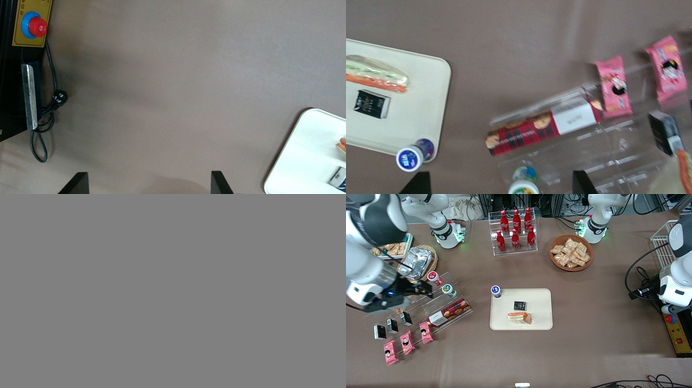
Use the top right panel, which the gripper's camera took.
Does the sandwich near column 685, row 187 appear on the right-hand side relative to the gripper? True or false?

True.

Distance the end effector must still advance to draw even with the sandwich near column 685, row 187? Tell me briefly.

0.175 m forward.

What up/down adjustment of the end effector, in its own frame, centers it on the sandwich near column 685, row 187? Tell me briefly.

Approximately 0.109 m down.

